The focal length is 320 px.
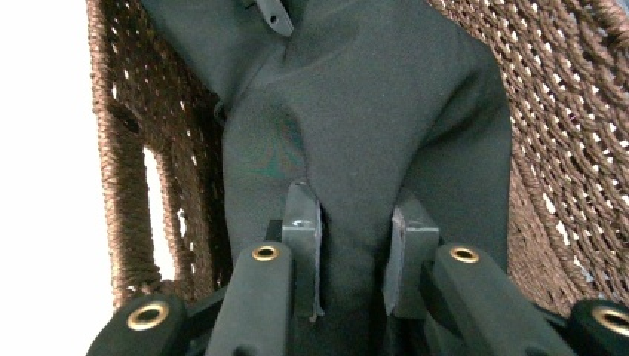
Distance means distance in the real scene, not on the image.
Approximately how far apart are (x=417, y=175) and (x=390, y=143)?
27 mm

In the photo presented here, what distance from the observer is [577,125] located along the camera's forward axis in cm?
19.9

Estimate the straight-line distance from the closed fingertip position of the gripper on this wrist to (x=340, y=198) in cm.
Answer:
3.1

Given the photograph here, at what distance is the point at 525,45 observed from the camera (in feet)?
0.718

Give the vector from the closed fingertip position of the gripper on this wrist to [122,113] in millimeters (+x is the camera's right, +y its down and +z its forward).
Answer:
(-105, -39, 48)

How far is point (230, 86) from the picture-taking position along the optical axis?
0.164 metres

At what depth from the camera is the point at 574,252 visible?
22.7 cm

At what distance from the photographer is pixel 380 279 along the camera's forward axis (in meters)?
0.084

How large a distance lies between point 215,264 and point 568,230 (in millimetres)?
250

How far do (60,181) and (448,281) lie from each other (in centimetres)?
32.0

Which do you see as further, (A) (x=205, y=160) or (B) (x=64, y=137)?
(B) (x=64, y=137)

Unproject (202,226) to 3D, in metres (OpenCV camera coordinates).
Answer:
(-0.075, 0.033, 0.217)

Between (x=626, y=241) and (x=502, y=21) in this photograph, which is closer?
(x=626, y=241)

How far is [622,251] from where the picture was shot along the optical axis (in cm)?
19.3

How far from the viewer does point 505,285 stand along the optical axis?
0.060 metres

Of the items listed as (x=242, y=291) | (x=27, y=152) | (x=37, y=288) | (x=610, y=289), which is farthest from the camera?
(x=27, y=152)

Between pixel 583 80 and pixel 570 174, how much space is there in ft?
0.204

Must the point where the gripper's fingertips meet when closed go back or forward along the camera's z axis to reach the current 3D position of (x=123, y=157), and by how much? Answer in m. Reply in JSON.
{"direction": "forward", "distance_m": 0.037}

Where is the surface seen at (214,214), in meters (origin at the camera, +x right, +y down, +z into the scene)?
(-0.075, 0.028, 0.244)

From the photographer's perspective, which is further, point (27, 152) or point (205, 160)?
point (27, 152)

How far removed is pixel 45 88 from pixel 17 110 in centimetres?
3.1

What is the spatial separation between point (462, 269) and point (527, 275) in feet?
0.688

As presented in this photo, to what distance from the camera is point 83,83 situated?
0.999 ft

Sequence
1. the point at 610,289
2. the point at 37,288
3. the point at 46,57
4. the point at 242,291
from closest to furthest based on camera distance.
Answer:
the point at 242,291 → the point at 610,289 → the point at 37,288 → the point at 46,57

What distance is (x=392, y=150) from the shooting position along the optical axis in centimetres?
8.1

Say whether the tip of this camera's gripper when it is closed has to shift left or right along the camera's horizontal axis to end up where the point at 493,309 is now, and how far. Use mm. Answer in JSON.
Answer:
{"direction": "right", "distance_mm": 21}

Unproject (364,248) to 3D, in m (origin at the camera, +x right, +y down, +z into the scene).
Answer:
(0.012, 0.018, 0.080)
